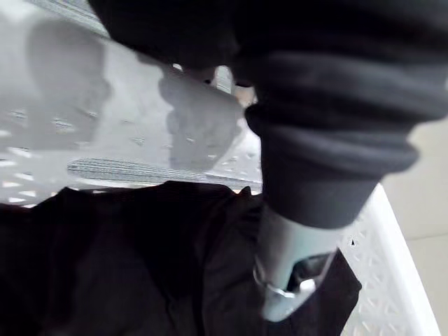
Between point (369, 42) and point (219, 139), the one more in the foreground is point (369, 42).
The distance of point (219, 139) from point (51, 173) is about 86 mm.
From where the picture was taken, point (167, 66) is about 77 mm away.
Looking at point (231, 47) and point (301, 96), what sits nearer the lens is point (301, 96).
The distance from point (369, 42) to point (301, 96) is 13 mm.
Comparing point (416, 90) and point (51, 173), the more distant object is point (51, 173).
